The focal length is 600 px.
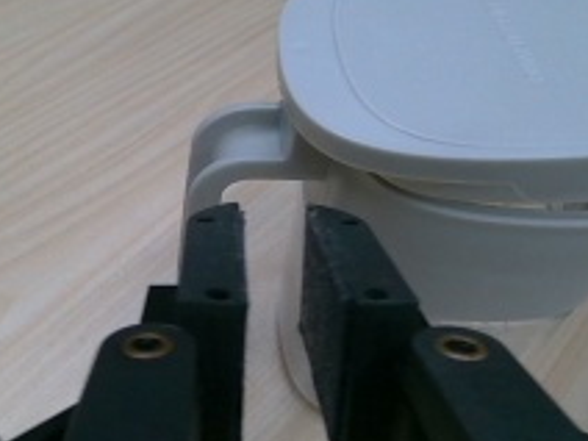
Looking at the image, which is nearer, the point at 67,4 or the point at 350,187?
the point at 350,187

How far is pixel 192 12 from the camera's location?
0.351m

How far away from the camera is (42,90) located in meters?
0.291

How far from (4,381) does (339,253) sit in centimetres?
14.8

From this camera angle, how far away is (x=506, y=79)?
127 mm

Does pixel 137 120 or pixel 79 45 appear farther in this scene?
pixel 79 45

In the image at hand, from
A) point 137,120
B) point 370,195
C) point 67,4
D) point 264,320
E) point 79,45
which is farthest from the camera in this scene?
point 67,4

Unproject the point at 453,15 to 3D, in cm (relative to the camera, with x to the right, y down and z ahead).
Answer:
(3.5, -4.6, 14.2)

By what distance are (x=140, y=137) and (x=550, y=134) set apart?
7.88 inches

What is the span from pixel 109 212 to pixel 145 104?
73 millimetres

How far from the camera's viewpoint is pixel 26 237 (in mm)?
230

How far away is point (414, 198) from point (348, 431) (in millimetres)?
49

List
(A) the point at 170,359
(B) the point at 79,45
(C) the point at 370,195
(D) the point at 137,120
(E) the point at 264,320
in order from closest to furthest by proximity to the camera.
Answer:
(A) the point at 170,359
(C) the point at 370,195
(E) the point at 264,320
(D) the point at 137,120
(B) the point at 79,45

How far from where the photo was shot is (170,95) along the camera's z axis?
299mm

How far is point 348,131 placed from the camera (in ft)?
0.378

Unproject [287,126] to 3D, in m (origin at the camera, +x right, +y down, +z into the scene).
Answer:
(-0.002, -0.020, 0.133)

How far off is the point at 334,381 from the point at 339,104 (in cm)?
5.7

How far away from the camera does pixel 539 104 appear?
122mm

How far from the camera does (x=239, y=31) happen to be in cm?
34.4

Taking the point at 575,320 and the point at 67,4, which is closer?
the point at 575,320

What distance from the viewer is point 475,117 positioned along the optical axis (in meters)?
0.119

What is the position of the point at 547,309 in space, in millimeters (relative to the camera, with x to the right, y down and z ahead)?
(59, 21, 146)

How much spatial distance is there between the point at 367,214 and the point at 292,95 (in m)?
0.028
